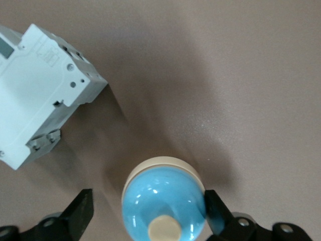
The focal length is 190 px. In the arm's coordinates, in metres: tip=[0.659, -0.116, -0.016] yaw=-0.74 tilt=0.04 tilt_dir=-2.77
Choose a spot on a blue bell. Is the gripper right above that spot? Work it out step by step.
Blue bell: at (163, 201)
Where the gripper would land: (148, 191)
Error right in the picture ≈ 0.012 m
Error up in the picture ≈ 0.018 m (measured in the arm's xy plane; from this camera angle, the point appears below the landing spot)
Picture right, in the arm's axes = (cos(yaw), sin(yaw)) = (cos(-0.74), sin(-0.74)) = (0.738, -0.674)
Picture up, in the arm's axes = (-sin(yaw), cos(yaw)) = (0.674, 0.738)
Move = error right · picture right + error up · picture up = 0.012 · (0.738, -0.674) + 0.018 · (0.674, 0.738) = (0.021, 0.005) m
Goal = tip + move = (0.659, -0.116) + (0.021, 0.005) = (0.680, -0.111) m
Distance to move = √(0.021² + 0.005²) = 0.022 m
Lined up (within 0.02 m)? 0.022 ≥ 0.02, so no
